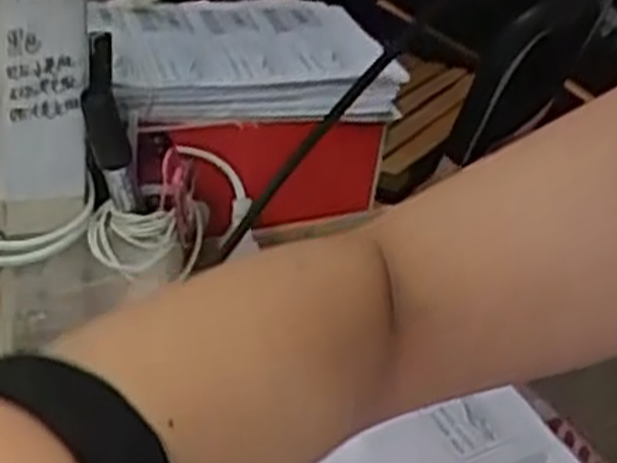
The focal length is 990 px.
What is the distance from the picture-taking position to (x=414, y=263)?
321 mm

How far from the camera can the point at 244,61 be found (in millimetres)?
543

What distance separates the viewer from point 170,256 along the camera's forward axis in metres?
0.473

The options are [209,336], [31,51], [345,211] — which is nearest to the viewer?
[209,336]

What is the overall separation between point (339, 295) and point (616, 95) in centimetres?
10.4

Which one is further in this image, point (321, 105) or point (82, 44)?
point (321, 105)

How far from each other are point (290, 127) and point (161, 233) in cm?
11.5

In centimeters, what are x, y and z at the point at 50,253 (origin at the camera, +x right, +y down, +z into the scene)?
(-12.0, 1.0, 45.3)

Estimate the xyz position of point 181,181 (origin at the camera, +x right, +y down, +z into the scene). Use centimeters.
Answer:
(-5.8, -2.3, 44.9)

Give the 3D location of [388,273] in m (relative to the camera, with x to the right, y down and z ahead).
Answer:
(0.026, 0.013, 0.319)

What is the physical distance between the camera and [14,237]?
0.445 m

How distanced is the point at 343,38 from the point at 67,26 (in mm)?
221

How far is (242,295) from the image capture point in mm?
290

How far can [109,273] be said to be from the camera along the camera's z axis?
47.0cm

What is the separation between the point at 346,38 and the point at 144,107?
0.477 feet

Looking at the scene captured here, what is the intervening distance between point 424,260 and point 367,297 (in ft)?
0.078

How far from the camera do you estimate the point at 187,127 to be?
20.38 inches

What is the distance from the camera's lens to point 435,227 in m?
0.323

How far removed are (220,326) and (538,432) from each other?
24.7 centimetres

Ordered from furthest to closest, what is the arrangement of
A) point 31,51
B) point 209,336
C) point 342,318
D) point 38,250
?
point 38,250
point 31,51
point 342,318
point 209,336

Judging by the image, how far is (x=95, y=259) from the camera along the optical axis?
0.463 metres

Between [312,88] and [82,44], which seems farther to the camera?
[312,88]
